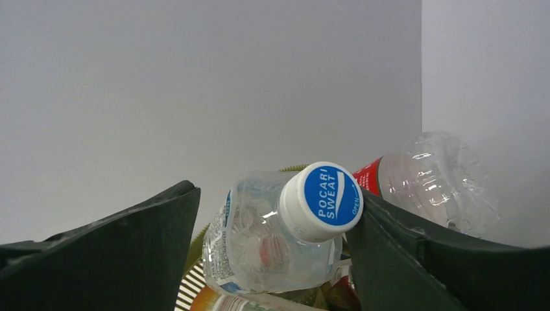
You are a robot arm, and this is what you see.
The range from the camera to the spot at pixel x=338, y=39 is 338 mm.
The range from the camera to the spot at pixel x=318, y=119 is 420 mm.
The range from the camera to the spot at pixel x=89, y=184 is 431 mm.
The range from the camera to the spot at pixel x=245, y=111 is 392 mm.
The range from the camera to the spot at pixel x=349, y=182 is 107 mm.
The range from the camera to the spot at pixel x=344, y=210 is 103 mm.
